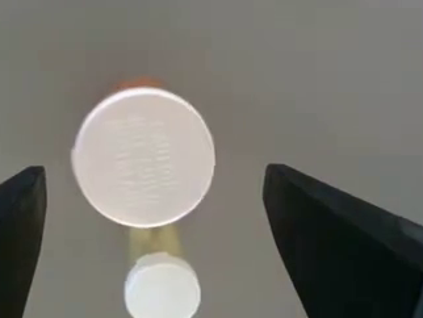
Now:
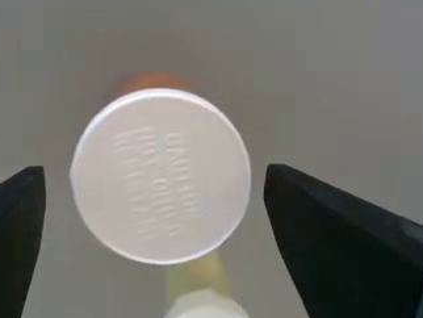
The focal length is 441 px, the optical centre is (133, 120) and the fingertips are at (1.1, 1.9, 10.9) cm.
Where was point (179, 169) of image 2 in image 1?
[160, 151]
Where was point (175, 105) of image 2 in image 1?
[157, 101]
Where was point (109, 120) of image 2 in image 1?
[104, 112]
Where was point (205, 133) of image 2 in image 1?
[181, 123]
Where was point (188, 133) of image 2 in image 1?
[167, 123]
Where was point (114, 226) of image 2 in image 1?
[106, 195]
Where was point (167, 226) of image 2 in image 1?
[147, 196]
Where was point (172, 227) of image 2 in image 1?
[151, 197]
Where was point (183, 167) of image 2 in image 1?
[163, 150]
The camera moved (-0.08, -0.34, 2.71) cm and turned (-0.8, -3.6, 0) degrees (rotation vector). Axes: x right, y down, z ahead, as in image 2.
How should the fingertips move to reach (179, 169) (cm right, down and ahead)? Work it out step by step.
In image 1: (160, 151)
Lens distortion: small
Without the rotation = (160, 151) rotated by (0.8, 3.6, 0) degrees = (188, 145)
Disparity in y = 145 − 169 = -24 px
Pixels from centre = 145 − 120 = 25 px
Depth = (focal length × move down − pixels from centre × move ahead) / disparity = (441 × (-0.34) − 25 × 2.71) / (-24) = (-149.94 − 67.75) / (-24) = -217.69 / (-24) = 9.1 cm
Right of the camera = (x − centre x) × depth / focal length = (179 − 133) × 9.1 / 441 = 0.9 cm
Down from the camera = (y − centre y) × depth / focal length = (169 − 120) × 9.1 / 441 = 1.0 cm
From the fingertips = (right, down, depth) − fingertips = (0.9, 1.0, 9.1) − (1.1, 1.9, 10.9) = (-0.2, -0.9, -1.8) cm
Between the fingers? maybe
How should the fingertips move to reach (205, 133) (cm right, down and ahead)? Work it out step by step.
In image 1: (181, 123)
Lens distortion: small
Without the rotation = (181, 123) rotated by (0.8, 3.6, 0) degrees = (209, 117)
Disparity in y = 117 − 133 = -16 px
Pixels from centre = 117 − 120 = -3 px
Depth = (focal length × move down − pixels from centre × move ahead) / disparity = (441 × (-0.34) − (-3) × 2.71) / (-16) = (-149.94 − (-8.13)) / (-16) = -141.81 / (-16) = 8.9 cm
Right of the camera = (x − centre x) × depth / focal length = (205 − 133) × 8.9 / 441 = 1.5 cm
Down from the camera = (y − centre y) × depth / focal length = (133 − 120) × 8.9 / 441 = 0.3 cm
From the fingertips = (right, down, depth) − fingertips = (1.5, 0.3, 8.9) − (1.1, 1.9, 10.9) = (0.4, -1.6, -2.0) cm
Between the fingers? no
